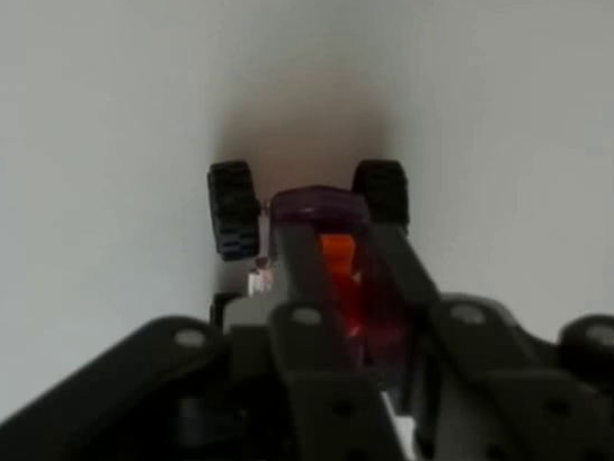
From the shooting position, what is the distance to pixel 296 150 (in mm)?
240

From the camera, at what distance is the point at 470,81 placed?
0.240 m

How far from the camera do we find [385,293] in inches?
6.01

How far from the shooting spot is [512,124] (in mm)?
246

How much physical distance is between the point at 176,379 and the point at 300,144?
137mm

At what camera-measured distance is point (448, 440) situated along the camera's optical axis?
0.405 feet

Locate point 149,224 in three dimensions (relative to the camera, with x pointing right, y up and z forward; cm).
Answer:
(-4.7, 0.2, 24.1)

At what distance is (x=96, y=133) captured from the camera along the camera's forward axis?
0.231m

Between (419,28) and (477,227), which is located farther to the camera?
(477,227)

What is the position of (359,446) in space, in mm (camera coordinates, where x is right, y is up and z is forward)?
(5, -24, 94)

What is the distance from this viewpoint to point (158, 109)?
0.757ft

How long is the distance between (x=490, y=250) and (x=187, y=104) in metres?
0.100

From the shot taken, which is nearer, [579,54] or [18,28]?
[18,28]

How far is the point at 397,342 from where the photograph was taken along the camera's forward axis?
145mm

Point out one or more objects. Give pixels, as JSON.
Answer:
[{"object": "toy man", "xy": [339, 263]}]

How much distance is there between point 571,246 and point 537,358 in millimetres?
140

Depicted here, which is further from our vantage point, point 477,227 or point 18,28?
point 477,227

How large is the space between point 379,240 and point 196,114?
3.55 inches
